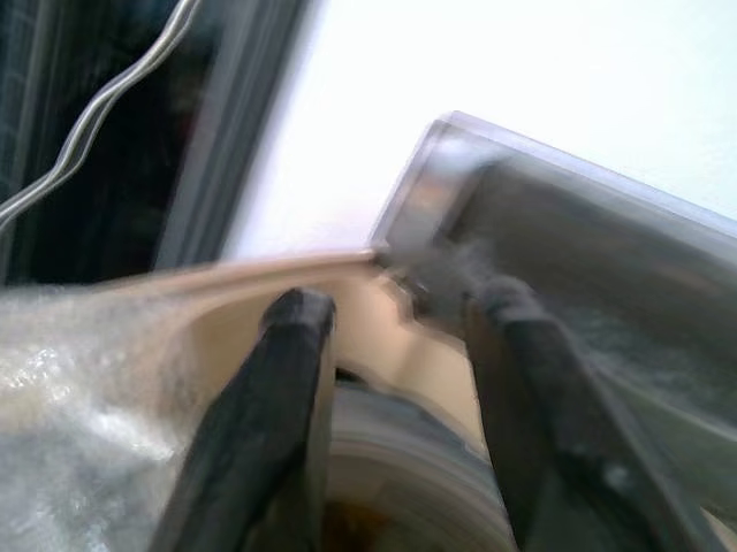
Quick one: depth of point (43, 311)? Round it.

Roughly 23cm

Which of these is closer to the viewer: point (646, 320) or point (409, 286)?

Point (646, 320)

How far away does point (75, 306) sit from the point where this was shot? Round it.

Roughly 24cm

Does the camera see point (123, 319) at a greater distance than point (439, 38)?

Nope

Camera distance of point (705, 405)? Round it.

Roughly 33cm

